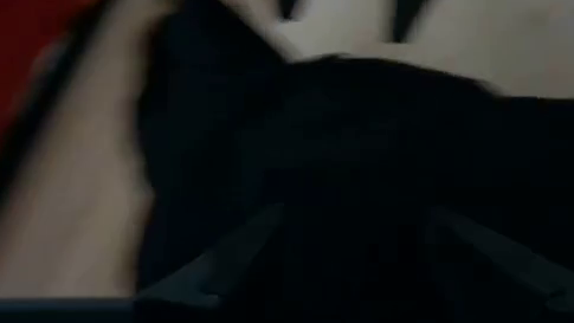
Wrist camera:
end effector centering move for the black cloth @ (x=418, y=143) (cm; use signs: + is right and up): (+2.8, +0.6)
fingertip advance needed to reach the black cloth @ (x=418, y=143) (cm): 5.5
